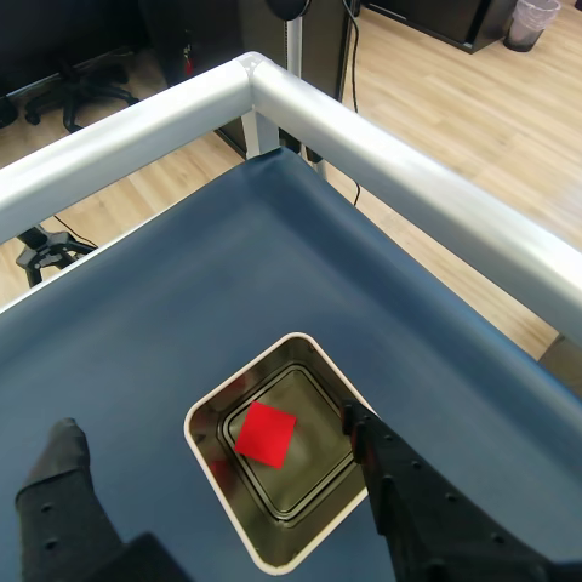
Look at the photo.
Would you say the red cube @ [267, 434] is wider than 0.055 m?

no

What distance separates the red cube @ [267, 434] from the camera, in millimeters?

From where the picture was taken, the red cube @ [267, 434] is about 190 mm away.

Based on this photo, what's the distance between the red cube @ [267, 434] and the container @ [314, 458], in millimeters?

A straight line from the red cube @ [267, 434] to the container @ [314, 458] would be 35 mm long.

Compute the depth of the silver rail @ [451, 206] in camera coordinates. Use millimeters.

Measured from the camera, the silver rail @ [451, 206] is 175 mm away.

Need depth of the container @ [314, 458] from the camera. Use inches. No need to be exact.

Seen from the camera, the container @ [314, 458] lies at a depth of 8 in.

